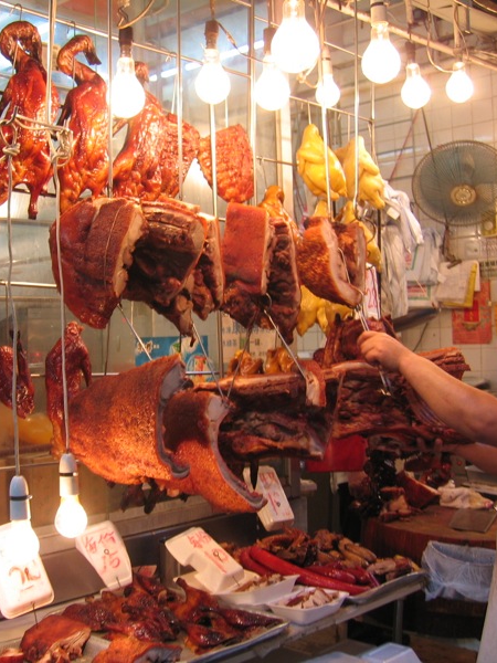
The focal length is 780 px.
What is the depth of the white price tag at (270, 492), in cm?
437.5
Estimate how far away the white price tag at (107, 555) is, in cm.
352.9
